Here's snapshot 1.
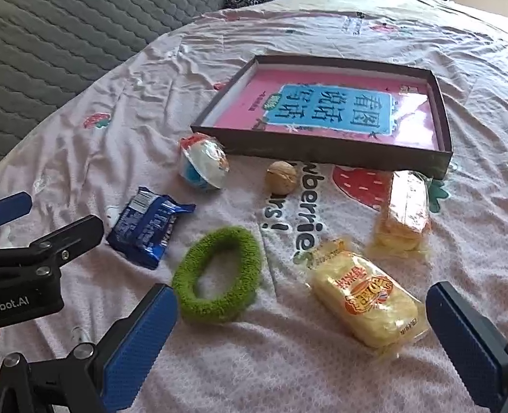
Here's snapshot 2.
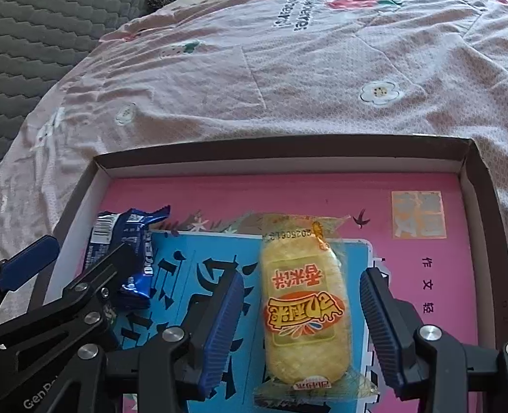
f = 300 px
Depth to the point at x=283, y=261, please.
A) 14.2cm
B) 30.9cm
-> A
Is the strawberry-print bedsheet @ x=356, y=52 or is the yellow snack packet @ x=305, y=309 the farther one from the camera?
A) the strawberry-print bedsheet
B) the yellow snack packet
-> A
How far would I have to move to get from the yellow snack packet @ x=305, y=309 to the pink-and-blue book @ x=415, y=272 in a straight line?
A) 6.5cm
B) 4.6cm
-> A
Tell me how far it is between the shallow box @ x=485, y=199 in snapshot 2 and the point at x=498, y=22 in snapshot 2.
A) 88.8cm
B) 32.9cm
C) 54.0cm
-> B
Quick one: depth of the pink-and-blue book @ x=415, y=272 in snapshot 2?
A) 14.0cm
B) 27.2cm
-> A
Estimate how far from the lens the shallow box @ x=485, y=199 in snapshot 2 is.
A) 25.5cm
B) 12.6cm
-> B
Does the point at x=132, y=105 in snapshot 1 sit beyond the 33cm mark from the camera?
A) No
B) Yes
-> B
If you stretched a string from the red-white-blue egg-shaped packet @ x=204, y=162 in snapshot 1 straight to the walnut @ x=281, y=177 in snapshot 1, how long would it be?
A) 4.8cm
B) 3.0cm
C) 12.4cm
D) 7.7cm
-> D
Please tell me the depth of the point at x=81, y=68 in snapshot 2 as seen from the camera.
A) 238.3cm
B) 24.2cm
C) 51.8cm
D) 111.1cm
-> C
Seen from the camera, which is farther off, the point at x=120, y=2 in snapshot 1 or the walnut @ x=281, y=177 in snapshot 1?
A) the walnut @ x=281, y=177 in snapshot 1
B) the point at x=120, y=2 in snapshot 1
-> B
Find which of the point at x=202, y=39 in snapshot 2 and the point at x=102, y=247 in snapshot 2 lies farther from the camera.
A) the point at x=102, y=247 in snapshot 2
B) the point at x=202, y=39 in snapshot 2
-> B
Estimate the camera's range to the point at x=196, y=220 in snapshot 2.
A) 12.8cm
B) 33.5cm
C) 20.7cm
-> C
